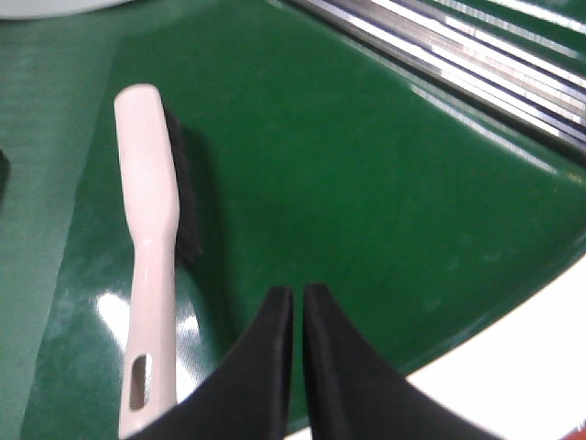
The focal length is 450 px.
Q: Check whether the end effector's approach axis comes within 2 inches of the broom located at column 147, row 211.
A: No
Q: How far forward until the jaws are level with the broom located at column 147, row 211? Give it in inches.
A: 6.4 inches forward.
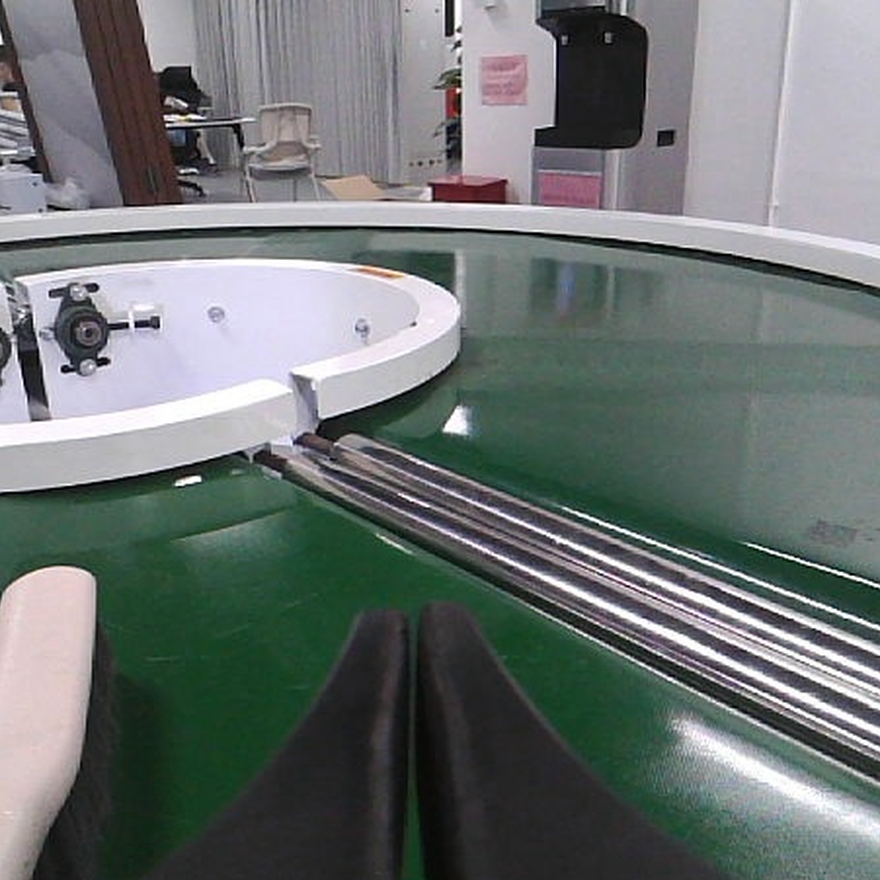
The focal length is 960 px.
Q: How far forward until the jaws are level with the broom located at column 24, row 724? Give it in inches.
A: 6.2 inches forward.
